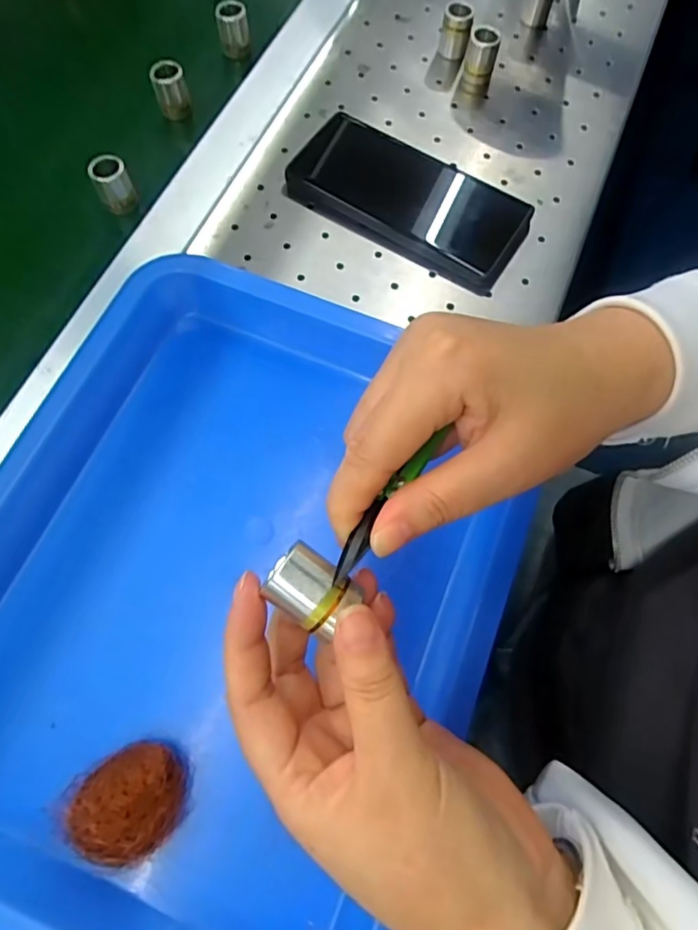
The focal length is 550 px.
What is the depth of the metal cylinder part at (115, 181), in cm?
38.2
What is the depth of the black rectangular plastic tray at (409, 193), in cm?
38.2
